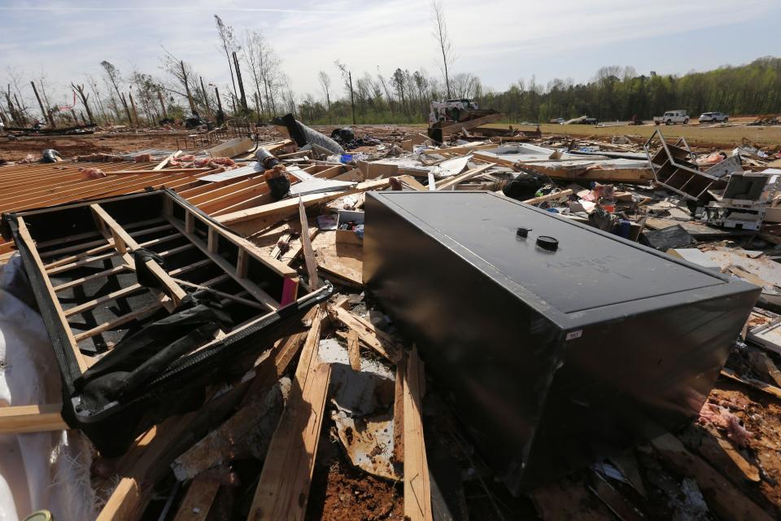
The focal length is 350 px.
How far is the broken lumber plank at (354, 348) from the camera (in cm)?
301.2
